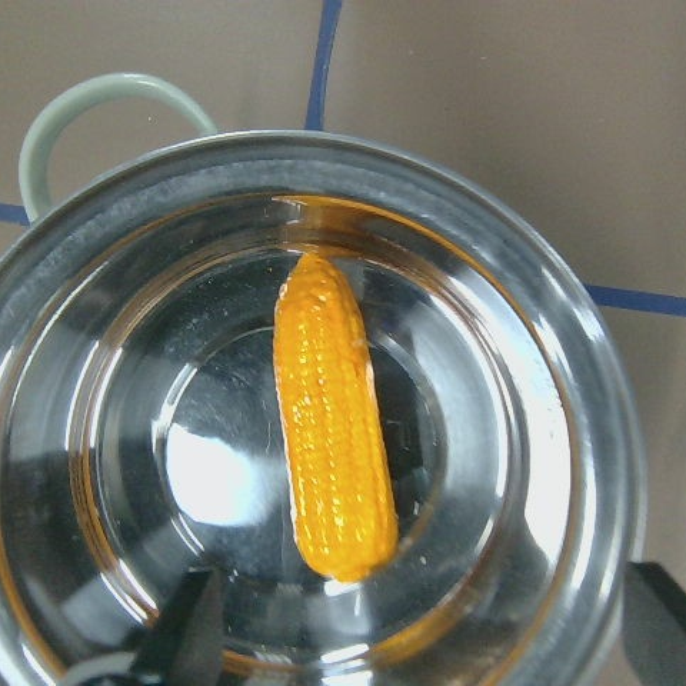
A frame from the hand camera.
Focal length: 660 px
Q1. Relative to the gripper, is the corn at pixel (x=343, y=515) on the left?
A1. Yes.

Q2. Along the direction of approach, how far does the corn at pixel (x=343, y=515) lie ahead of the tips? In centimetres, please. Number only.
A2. 11.6

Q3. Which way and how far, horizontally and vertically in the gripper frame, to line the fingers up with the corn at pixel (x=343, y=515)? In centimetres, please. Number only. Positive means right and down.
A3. -2.3, 2.4

